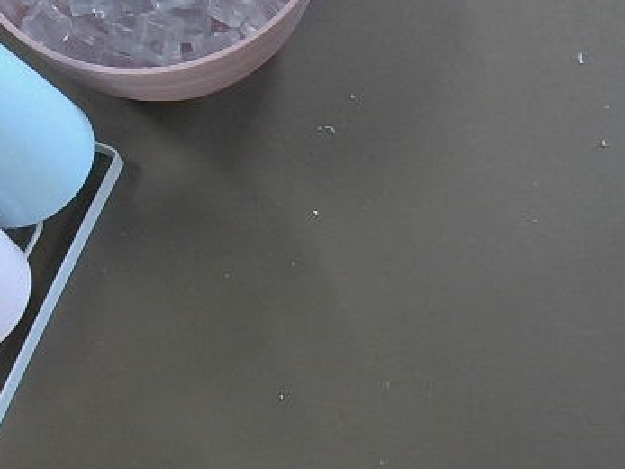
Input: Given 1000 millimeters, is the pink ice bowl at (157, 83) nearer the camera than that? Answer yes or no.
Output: Yes.
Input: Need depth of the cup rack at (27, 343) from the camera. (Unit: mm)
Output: 478 millimeters.
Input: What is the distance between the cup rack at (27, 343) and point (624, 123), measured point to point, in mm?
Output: 379 millimeters.
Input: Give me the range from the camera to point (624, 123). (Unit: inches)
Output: 20.3 inches.
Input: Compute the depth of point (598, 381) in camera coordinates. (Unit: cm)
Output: 46.5 centimeters.
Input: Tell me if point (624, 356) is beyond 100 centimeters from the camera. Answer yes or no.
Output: No.
